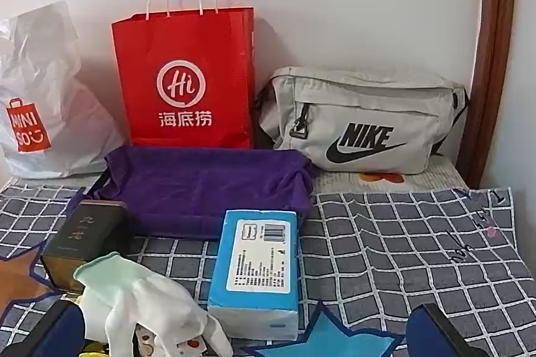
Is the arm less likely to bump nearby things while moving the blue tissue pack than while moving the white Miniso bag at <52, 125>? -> Yes.
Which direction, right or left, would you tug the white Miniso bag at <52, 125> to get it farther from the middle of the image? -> Left.
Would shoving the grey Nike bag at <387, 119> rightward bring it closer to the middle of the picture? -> No.
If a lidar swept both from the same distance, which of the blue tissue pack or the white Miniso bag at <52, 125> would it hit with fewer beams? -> The blue tissue pack.
